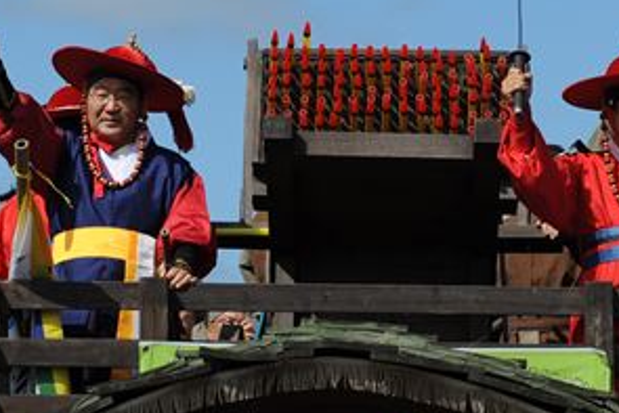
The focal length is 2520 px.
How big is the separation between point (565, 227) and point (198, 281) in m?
1.58

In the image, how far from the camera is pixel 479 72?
37.2ft

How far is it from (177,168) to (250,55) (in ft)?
5.43

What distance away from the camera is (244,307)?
8.75 meters

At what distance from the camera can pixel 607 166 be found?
9.82 m

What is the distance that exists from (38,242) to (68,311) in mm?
284

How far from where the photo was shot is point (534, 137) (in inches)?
372

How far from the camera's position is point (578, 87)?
9965 millimetres

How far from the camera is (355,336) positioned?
26.5ft

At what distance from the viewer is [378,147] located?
1104 cm

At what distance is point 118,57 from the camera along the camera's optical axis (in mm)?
10044

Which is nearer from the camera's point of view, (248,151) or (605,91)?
(605,91)

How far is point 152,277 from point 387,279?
3.64 m

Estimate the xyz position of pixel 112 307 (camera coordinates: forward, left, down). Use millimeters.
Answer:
(8888, 691, 353)

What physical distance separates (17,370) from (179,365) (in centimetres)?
117

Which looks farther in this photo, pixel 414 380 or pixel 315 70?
pixel 315 70

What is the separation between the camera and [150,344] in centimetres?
868

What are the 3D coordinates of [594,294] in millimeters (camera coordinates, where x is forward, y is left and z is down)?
(8749, -992, 307)

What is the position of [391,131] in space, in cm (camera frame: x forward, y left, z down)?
(1122, -36, -34)

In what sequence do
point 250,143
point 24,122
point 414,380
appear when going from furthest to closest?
point 250,143, point 24,122, point 414,380

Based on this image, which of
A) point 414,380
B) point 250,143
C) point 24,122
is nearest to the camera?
point 414,380

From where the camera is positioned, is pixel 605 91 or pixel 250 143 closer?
pixel 605 91

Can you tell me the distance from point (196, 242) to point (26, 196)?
85 cm
